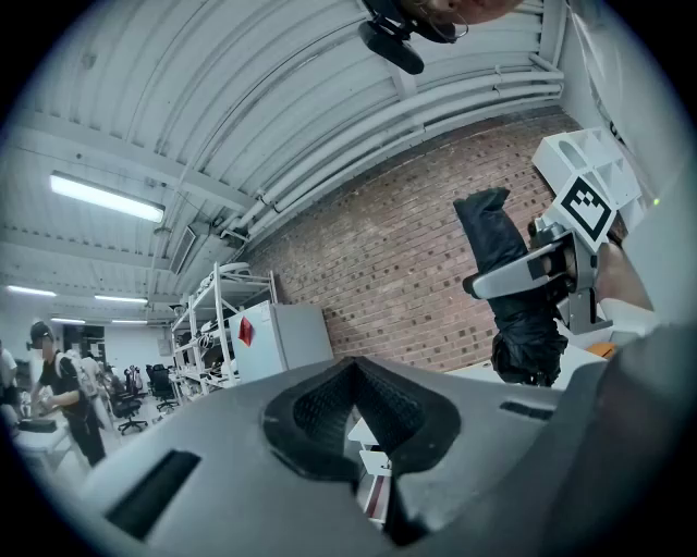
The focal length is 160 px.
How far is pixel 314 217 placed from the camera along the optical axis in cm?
162.1

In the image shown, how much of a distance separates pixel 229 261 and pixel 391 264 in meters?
2.284

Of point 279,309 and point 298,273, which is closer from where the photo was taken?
point 279,309

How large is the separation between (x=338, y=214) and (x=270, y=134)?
0.986m

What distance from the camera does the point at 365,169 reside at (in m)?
1.414

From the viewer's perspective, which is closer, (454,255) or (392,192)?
(454,255)

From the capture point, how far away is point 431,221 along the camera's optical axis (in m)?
1.120

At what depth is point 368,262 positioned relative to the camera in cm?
130.6

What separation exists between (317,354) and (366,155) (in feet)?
5.568

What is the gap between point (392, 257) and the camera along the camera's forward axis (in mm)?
1225

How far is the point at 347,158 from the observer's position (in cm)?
120.6

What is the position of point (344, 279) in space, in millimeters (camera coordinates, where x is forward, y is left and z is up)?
(1382, 39, -20)

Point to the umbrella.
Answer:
(526, 323)

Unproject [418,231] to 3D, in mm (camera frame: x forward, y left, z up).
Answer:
(1158, -522, 343)

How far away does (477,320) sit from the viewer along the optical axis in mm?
915

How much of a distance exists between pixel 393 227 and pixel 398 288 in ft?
1.576

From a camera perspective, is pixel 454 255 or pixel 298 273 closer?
pixel 454 255

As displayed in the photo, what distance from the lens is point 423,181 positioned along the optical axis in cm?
117.0
